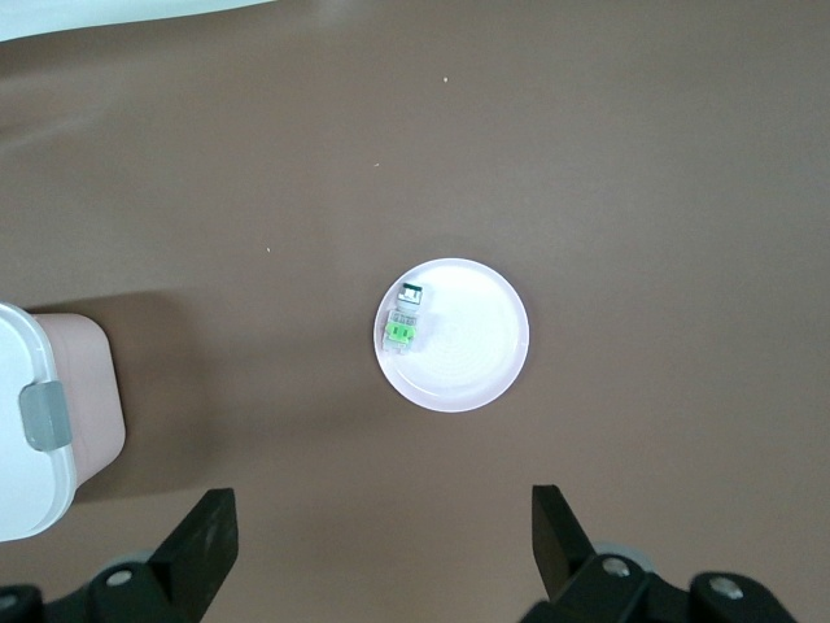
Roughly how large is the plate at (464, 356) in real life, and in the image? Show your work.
Actual span ~ 18.5 cm
Edge pixels: (451, 258), (451, 412)
Apparent span = 412 - 258 = 154 px
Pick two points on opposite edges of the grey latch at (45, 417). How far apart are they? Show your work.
Actual span ~ 6.5 cm
Edge pixels: (38, 383), (52, 449)
Apparent span = sqrt((52 - 38)**2 + (449 - 383)**2) = 67 px
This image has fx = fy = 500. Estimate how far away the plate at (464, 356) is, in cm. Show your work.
Depth = focal length * actual span / apparent span = 500 * 18.5 / 154 = 60.1 cm
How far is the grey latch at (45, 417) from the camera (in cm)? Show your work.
Depth = focal length * actual span / apparent span = 500 * 6.5 / 67 = 48.5 cm
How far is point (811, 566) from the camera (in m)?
0.625
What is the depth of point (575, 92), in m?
0.592
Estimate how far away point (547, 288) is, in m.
0.610
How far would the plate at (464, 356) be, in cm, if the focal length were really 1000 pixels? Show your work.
Depth = focal length * actual span / apparent span = 1000 * 18.5 / 154 = 120.1 cm
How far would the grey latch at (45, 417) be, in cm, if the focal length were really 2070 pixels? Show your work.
Depth = focal length * actual span / apparent span = 2070 * 6.5 / 67 = 200.8 cm
